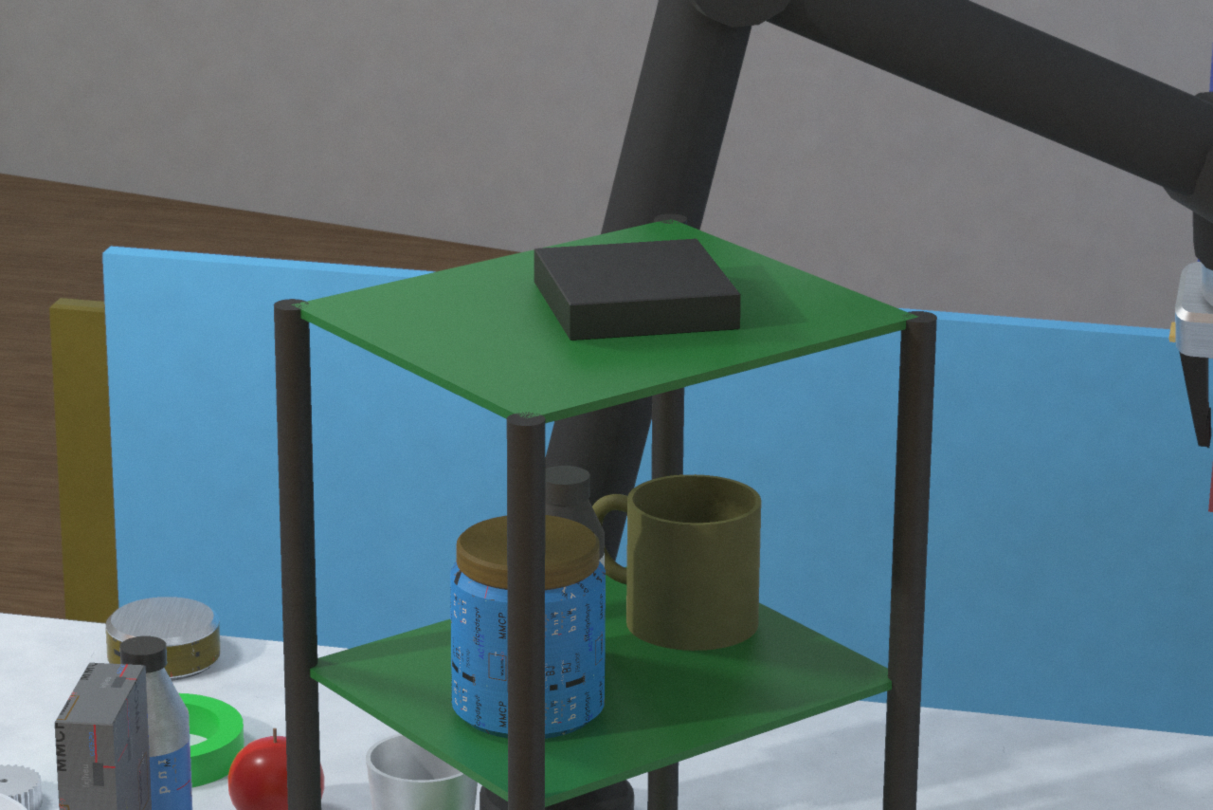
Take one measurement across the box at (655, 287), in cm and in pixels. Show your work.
Real size ≈ 11.0 cm
Opposite edges: (542, 295), (731, 283)
Apparent size = √((731 - 542)² + (295 - 283)²) = 189 px
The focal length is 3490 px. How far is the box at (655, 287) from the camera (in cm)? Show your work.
Distance from the camera = focal length × real size / apparent size = 3490 × 11.0 / 189 = 203.1 cm
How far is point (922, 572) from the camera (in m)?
2.040
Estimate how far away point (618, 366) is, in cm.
191.1
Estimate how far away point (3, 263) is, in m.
5.771
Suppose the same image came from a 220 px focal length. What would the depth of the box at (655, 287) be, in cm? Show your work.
Distance from the camera = focal length × real size / apparent size = 220 × 11.0 / 189 = 12.8 cm
